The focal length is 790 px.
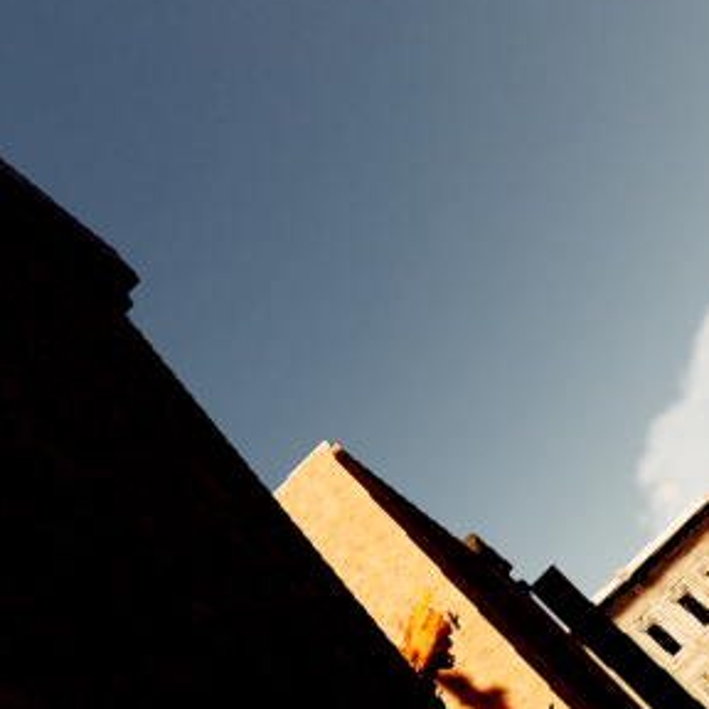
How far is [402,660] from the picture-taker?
13.8 feet

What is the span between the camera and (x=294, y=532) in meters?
4.68

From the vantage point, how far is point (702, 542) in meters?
35.2

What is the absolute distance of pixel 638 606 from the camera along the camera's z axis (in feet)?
115
